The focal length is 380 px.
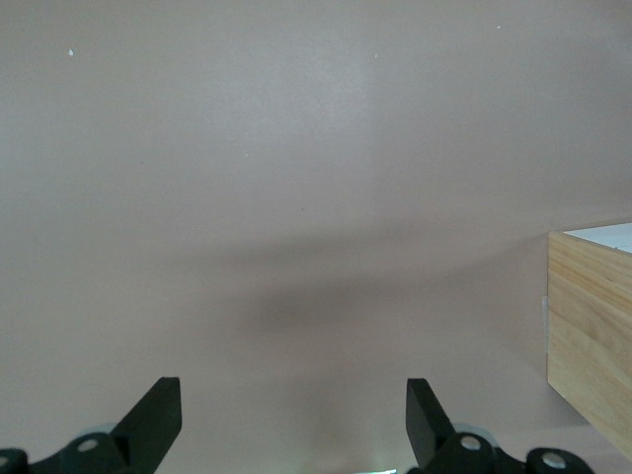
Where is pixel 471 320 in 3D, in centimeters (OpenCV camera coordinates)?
(23.8, 12.4, 59.6)

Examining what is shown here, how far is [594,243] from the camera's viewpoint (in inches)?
19.31

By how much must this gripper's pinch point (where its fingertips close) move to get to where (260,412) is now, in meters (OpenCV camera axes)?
(-0.086, 0.218, 0.461)

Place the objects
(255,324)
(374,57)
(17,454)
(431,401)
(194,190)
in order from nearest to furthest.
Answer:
(17,454) < (431,401) < (374,57) < (194,190) < (255,324)

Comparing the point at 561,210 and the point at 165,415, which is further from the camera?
the point at 561,210

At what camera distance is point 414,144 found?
53.5 cm

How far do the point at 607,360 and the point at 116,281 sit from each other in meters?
0.684

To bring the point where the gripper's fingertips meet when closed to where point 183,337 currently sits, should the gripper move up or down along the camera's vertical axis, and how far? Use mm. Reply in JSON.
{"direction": "down", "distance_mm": 87}

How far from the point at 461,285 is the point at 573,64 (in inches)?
13.36

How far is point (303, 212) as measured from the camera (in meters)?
0.554

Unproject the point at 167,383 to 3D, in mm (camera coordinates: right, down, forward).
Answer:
(-59, 55, 147)

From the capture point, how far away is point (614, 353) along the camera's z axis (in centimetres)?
46.8

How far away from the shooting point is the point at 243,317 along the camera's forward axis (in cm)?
58.8

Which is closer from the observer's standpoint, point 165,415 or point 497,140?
point 165,415

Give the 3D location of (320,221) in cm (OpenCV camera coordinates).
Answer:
(0.2, -2.8, 55.7)

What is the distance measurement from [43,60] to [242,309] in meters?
0.431

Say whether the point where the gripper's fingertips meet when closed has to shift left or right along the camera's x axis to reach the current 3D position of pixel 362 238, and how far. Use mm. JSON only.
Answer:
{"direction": "right", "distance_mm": 75}

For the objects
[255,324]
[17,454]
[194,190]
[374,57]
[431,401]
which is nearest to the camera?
[17,454]

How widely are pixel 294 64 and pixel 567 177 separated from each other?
16.46 inches

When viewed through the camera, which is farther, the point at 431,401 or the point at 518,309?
the point at 518,309

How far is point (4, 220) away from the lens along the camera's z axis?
548 mm

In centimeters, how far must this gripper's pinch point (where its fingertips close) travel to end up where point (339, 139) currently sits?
42.2

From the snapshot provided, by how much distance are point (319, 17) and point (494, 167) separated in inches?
12.41

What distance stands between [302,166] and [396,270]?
0.207m

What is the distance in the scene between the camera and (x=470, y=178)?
54.6 centimetres

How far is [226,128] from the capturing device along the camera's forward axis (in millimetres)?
526

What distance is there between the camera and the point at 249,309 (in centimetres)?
58.5
